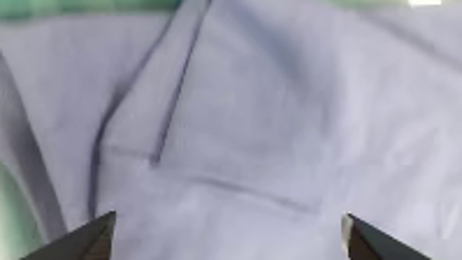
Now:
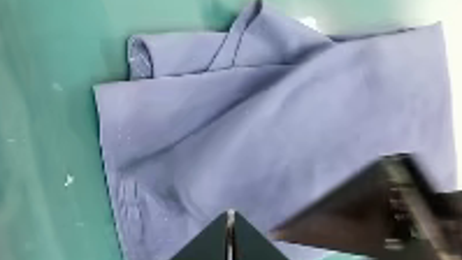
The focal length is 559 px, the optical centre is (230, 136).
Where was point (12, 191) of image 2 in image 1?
out of view
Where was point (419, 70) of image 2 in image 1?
out of view
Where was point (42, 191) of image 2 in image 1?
[2, 213]
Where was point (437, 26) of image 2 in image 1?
out of view
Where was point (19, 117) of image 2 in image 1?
out of view
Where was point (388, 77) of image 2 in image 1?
out of view
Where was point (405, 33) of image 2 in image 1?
out of view
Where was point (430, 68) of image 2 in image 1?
out of view
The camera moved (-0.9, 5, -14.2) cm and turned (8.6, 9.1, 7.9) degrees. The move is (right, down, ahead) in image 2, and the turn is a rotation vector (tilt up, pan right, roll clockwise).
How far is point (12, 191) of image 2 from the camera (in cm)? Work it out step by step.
Match in image 1: out of view, so can't triangulate
Estimated depth ~ 35.4 cm
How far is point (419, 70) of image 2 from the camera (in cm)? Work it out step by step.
Match in image 1: out of view, so can't triangulate
Estimated depth ~ 53.2 cm
